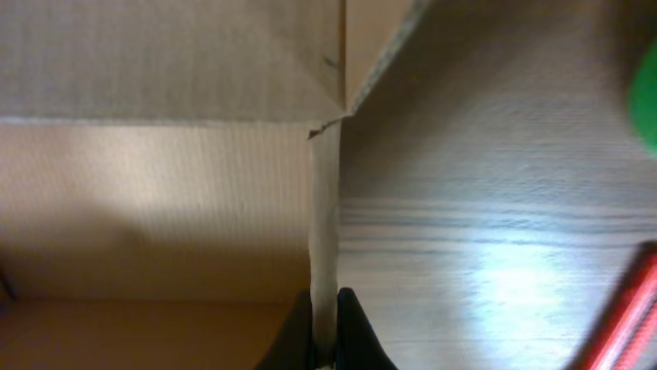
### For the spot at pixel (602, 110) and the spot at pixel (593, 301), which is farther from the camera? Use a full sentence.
Of the spot at pixel (602, 110) and the spot at pixel (593, 301), the camera is farther from the spot at pixel (593, 301).

